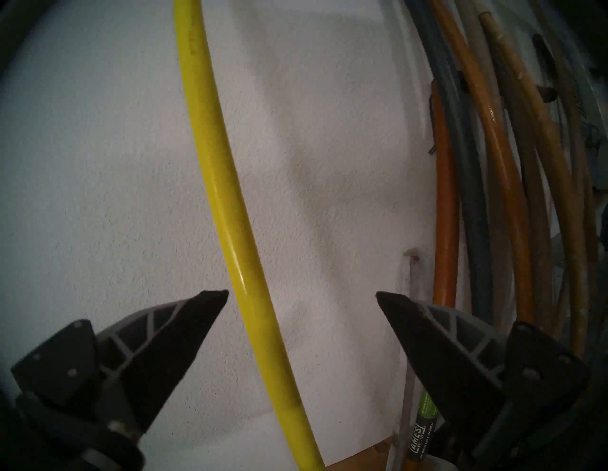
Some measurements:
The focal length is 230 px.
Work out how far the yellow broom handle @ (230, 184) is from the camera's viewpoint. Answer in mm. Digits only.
148
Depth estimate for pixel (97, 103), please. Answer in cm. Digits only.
20.0
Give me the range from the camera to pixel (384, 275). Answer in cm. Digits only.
35.1
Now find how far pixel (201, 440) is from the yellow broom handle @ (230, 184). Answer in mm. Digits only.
405
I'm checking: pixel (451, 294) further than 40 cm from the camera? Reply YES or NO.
NO.
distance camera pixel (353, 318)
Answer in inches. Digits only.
13.6
